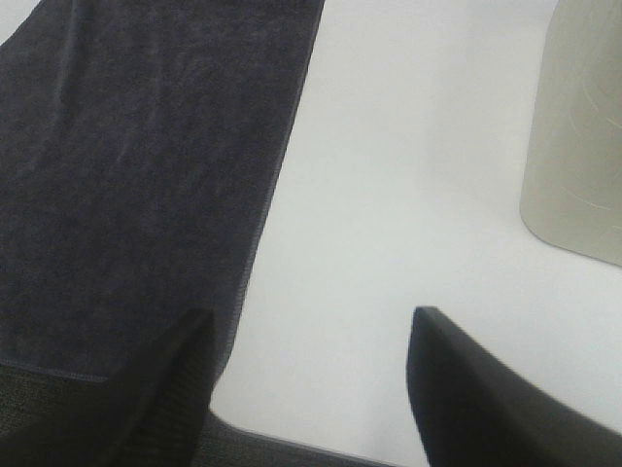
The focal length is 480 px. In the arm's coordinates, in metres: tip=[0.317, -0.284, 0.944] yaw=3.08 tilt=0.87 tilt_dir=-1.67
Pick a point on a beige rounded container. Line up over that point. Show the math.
Beige rounded container: pixel (570, 201)
Going straight down, the gripper lands at: (290, 431)
Gap right in the image ~ 0.192 m
Gap up in the image ~ 0.141 m
Image right, in the arm's axes = (cos(yaw), sin(yaw)) = (cos(3.08), sin(3.08)) = (-0.998, 0.062)
Image up, in the arm's axes = (-sin(yaw), cos(yaw)) = (-0.062, -0.998)
Move = gap right * image right + gap up * image up = 0.192 * (-0.998, 0.062) + 0.141 * (-0.062, -0.998) = (-0.200, -0.129) m
Target = tip + move = (0.317, -0.284) + (-0.200, -0.129) = (0.117, -0.413) m
Distance to move = sqrt((-0.200)**2 + (-0.129)**2) = 0.238 m
Already lined up (within 0.02 m)? 0.238 >= 0.02, so no
